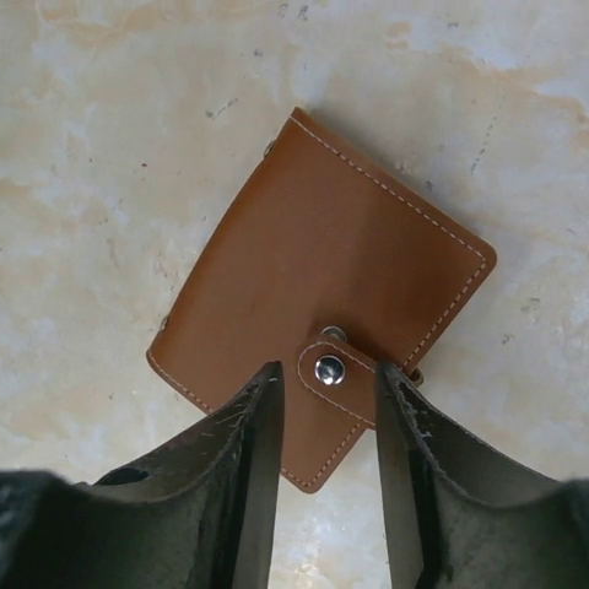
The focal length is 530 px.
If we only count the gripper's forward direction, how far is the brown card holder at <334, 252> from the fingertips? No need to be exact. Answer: 36 mm.
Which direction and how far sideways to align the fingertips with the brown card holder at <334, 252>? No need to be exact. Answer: Right by 1 mm.
